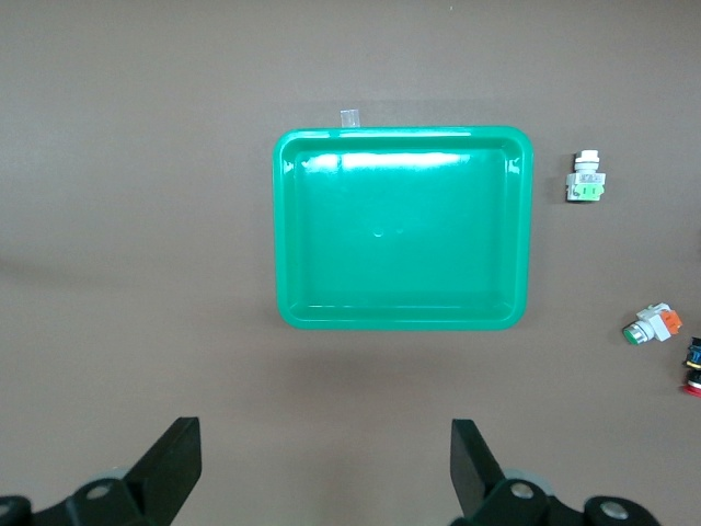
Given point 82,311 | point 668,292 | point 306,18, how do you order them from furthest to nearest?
1. point 82,311
2. point 668,292
3. point 306,18

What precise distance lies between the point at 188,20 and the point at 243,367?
476mm

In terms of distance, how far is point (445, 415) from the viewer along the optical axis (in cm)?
61.7

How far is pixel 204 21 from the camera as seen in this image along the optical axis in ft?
1.79

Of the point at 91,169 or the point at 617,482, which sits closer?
the point at 91,169

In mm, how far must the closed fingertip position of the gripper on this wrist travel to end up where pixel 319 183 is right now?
445

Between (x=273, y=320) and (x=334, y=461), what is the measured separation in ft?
0.77

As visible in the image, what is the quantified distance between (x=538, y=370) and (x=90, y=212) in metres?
0.67

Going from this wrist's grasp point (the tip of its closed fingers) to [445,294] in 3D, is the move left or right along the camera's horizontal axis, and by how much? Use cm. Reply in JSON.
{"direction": "right", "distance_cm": 13.7}

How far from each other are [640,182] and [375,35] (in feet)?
1.30

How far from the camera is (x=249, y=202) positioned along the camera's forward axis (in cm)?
58.1

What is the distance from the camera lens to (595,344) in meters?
0.59

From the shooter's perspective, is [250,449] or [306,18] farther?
[250,449]

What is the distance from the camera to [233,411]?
24.84 inches

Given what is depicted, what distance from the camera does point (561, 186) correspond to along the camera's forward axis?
1.841 feet

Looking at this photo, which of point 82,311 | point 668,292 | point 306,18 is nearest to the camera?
point 306,18

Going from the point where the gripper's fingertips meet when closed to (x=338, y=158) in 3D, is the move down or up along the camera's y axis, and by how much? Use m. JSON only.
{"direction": "up", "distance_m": 0.208}

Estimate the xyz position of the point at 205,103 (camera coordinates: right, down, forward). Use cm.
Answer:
(-19.8, -21.9, 56.3)

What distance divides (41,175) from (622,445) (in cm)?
91.6

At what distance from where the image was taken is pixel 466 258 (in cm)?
57.9

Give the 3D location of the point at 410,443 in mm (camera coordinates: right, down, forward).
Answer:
(83, 260, 626)

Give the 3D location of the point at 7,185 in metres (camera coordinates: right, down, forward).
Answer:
(-0.488, -0.115, 0.592)

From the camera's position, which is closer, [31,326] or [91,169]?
[91,169]

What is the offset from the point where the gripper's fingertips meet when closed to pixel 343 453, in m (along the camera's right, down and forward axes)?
(-0.005, 0.215, 0.469)

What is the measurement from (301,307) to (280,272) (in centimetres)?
6.1

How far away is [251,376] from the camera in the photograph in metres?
0.62

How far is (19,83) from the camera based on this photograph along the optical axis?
0.57m
